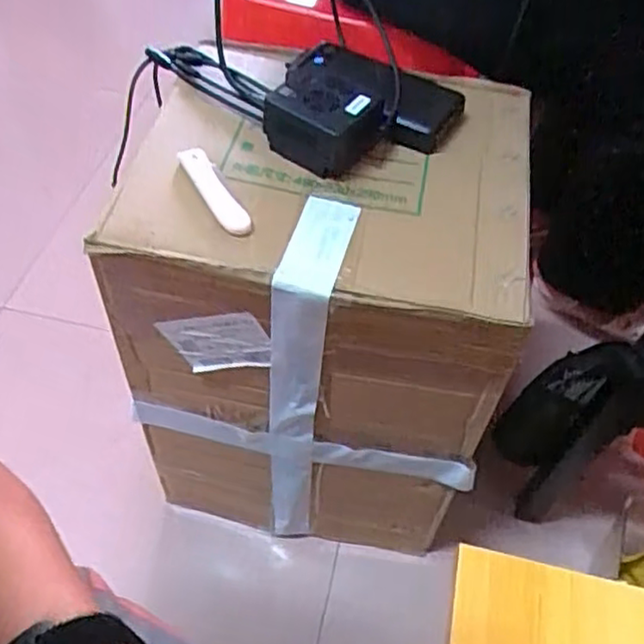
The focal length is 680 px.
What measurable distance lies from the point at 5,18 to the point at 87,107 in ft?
0.93

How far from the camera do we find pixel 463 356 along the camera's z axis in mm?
519

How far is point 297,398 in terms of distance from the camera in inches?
23.76

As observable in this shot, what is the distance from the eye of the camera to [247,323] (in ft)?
1.74

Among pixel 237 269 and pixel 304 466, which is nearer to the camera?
pixel 237 269

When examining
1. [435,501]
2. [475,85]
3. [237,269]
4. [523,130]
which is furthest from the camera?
[435,501]

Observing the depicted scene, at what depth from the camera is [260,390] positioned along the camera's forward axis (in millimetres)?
610

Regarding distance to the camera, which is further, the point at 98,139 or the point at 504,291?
the point at 98,139

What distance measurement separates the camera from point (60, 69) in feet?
4.19

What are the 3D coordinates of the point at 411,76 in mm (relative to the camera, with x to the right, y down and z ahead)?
(83, -228, 628)

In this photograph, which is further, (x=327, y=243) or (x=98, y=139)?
(x=98, y=139)

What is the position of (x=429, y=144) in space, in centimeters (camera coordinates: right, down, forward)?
(9.2, -15.2, 57.8)

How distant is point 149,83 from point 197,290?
1.046 ft

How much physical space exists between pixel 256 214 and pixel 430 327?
0.519ft

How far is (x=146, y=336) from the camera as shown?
0.57 m

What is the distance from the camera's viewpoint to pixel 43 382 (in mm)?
1061

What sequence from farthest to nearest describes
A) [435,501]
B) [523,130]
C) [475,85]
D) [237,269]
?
[435,501] > [475,85] > [523,130] > [237,269]

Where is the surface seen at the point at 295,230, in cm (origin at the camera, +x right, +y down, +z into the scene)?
(-2.0, -7.0, 51.3)

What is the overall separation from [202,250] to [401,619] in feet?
1.78

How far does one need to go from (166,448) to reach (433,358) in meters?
0.35

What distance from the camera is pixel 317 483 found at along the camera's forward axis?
728 millimetres

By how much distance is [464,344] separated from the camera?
1.658 ft
